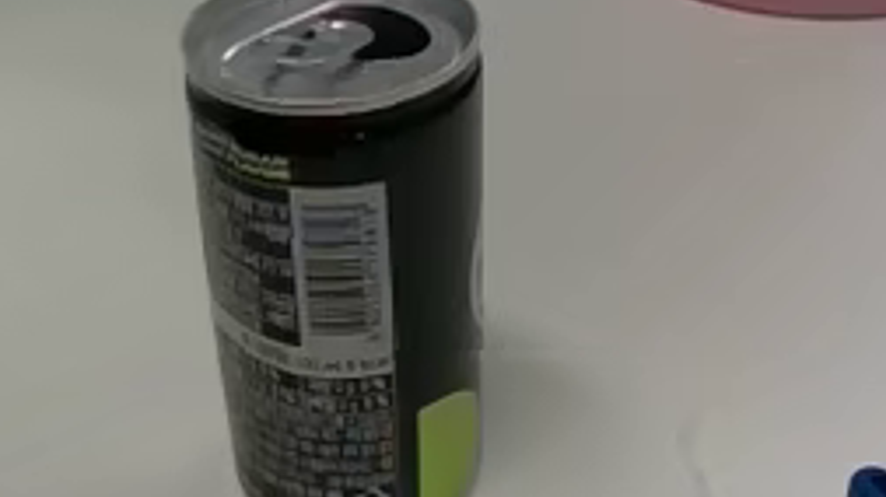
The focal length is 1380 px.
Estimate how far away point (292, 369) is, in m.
0.249
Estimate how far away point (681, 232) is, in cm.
35.4
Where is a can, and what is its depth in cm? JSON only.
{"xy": [337, 152], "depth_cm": 22.2}
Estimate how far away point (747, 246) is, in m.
0.346
